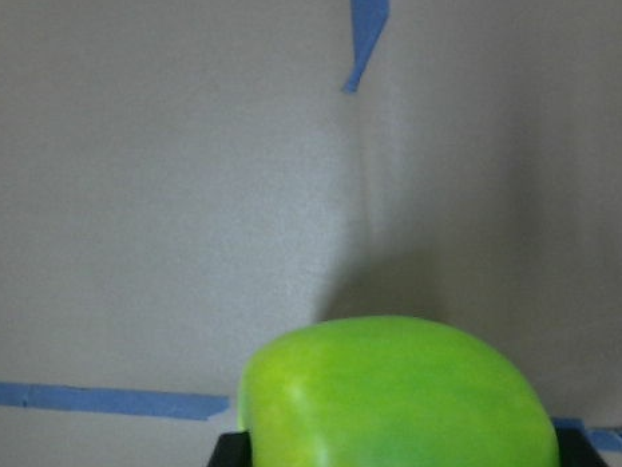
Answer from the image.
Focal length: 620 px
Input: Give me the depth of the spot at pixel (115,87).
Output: 21.3 cm
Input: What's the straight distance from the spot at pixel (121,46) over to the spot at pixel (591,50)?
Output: 14.6 cm
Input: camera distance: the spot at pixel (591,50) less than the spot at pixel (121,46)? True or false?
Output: True
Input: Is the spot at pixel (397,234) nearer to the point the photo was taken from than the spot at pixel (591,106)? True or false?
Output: False
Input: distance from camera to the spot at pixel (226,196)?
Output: 21.1 cm
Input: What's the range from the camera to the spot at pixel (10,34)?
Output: 22.0 cm
